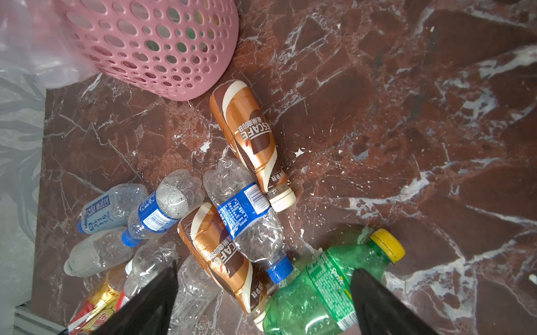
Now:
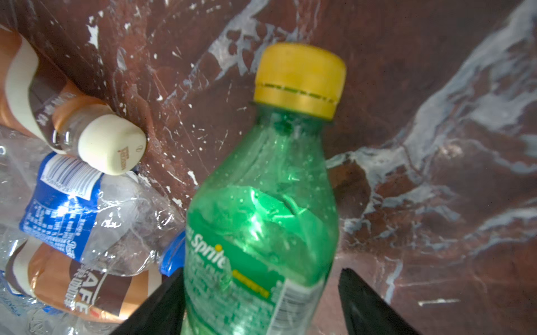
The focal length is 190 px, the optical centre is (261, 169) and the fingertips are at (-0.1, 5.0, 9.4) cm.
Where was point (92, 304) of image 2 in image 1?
[224, 263]
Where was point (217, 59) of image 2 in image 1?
[350, 203]
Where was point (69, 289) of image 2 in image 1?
[216, 248]
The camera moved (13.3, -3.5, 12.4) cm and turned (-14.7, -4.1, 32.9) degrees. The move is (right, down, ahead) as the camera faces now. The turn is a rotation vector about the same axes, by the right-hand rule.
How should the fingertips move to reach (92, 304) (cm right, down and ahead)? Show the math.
Match in image 1: (224, 263)
Lens distortion: small
With the camera's turn undone = (224, 263) rotated by (14.7, 4.1, -32.9) degrees = (279, 211)
Shift in x = 279 - 92 = 187 px
Pixels from centre = 279 - 261 = 18 px
Depth = (focal length × move right - pixels from centre × move ahead) / shift = (190 × 13.3 - 18 × 12.4) / 187 = (2527 - 223.2) / 187 = 2303.8 / 187 = 12.3 cm
Right of the camera ≈ -11.0 cm
Down from the camera ≈ 8.2 cm
Offset = (right, down, depth) - fingertips = (-11.0, 8.2, 12.3) - (-0.1, 5.0, 9.4) = (-10.9, 3.2, 2.9) cm
Between the fingers? no
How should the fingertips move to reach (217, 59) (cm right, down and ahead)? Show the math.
Match in image 1: (350, 203)
Lens distortion: small
With the camera's turn undone = (350, 203) rotated by (14.7, 4.1, -32.9) degrees = (359, 96)
Shift in x = 359 - 217 = 142 px
Pixels from centre = 359 - 261 = 98 px
Depth = (focal length × move right - pixels from centre × move ahead) / shift = (190 × 13.3 - 98 × 12.4) / 142 = (2527 - 1215.2) / 142 = 1311.8 / 142 = 9.2 cm
Right of the camera ≈ -2.1 cm
Down from the camera ≈ -5.0 cm
Offset = (right, down, depth) - fingertips = (-2.1, -5.0, 9.2) - (-0.1, 5.0, 9.4) = (-2.0, -10.0, -0.2) cm
Between the fingers? no
